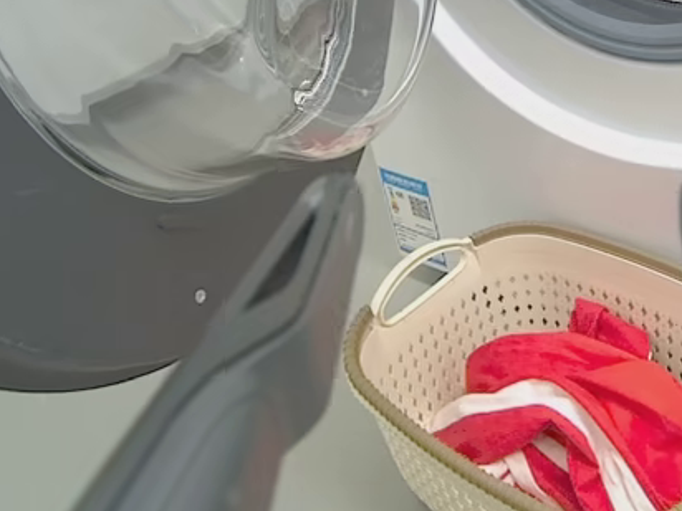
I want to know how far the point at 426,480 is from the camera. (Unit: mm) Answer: The depth is 534 millimeters.
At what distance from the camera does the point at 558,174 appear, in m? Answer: 0.59 meters.
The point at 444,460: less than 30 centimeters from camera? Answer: No.
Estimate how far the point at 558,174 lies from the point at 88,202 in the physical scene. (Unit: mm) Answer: I get 362 millimeters.
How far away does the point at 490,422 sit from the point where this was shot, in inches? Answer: I'd say 21 inches.
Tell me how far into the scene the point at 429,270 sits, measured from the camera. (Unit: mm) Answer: Around 766 millimeters.
